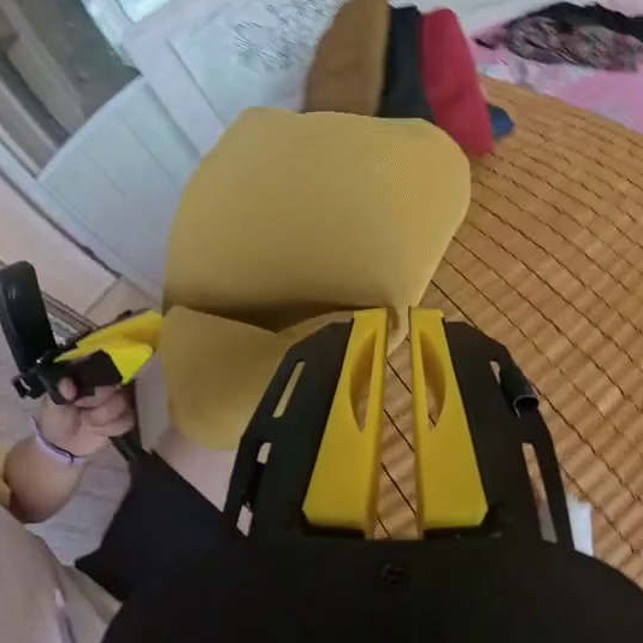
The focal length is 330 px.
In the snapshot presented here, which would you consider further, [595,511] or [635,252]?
[635,252]

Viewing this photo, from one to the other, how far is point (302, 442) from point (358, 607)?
0.126ft

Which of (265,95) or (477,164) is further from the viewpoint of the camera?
(265,95)

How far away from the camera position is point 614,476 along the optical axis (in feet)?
0.767

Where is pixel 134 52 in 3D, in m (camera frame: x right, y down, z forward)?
(-0.521, -0.664, 0.635)

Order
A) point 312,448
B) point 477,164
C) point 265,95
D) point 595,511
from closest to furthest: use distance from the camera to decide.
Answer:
point 312,448 < point 595,511 < point 477,164 < point 265,95

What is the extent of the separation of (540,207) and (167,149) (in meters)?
1.047

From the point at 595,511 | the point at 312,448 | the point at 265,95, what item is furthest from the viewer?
the point at 265,95

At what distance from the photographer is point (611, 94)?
1.521ft

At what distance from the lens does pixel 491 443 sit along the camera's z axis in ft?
0.213

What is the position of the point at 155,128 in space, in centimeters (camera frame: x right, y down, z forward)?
(-53.3, -57.1, 88.0)

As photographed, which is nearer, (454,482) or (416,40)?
(454,482)

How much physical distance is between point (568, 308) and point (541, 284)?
50 millimetres

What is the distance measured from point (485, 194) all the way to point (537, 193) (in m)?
0.087

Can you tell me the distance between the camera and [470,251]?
445 millimetres

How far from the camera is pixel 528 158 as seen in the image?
480 mm

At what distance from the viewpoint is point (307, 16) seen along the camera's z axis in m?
0.679

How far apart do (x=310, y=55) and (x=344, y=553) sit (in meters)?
1.050

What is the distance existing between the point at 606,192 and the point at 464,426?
0.562 metres

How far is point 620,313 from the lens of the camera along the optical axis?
299 mm

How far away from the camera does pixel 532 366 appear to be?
0.329 meters

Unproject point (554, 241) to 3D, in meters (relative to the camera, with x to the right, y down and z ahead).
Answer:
(0.324, -0.113, 0.386)

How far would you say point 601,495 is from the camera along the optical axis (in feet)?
0.765
